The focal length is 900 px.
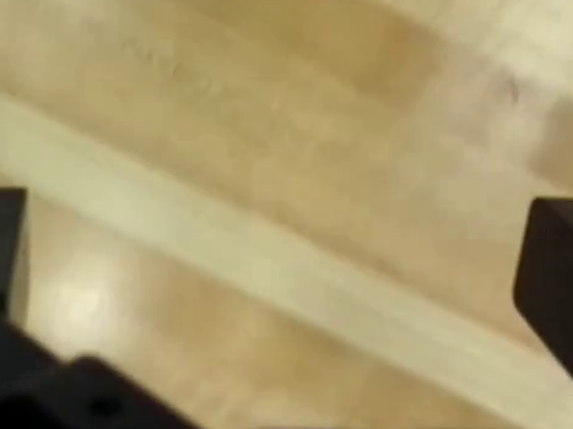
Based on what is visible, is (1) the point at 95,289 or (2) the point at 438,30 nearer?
(2) the point at 438,30

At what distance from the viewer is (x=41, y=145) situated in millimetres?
298

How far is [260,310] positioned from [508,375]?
0.281 ft

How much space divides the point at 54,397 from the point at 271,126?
0.217m

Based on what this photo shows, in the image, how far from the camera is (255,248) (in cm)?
31.3

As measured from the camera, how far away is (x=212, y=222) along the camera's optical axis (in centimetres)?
31.0

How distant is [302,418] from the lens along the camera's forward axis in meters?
0.335

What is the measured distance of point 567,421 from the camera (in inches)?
13.32

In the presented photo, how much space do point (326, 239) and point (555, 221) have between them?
0.513 feet

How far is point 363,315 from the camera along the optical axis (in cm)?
32.2

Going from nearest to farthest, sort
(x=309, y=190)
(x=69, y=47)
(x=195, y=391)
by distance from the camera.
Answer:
(x=69, y=47), (x=309, y=190), (x=195, y=391)

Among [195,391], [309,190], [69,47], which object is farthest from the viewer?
[195,391]

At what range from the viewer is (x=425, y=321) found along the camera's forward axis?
32.3 cm

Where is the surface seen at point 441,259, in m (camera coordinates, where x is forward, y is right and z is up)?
(0.316, 0.049, -0.014)

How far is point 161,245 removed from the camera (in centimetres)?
31.1

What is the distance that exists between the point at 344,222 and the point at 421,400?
0.231 feet

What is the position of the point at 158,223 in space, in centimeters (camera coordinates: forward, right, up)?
(30.9, -4.4, -0.3)

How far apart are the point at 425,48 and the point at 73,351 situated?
0.161 m

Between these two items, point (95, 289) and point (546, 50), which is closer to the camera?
point (546, 50)

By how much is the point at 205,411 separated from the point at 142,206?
0.081 metres

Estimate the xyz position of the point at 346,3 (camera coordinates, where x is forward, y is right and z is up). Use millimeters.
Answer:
(286, 18, 67)

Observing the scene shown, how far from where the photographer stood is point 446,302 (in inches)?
12.62
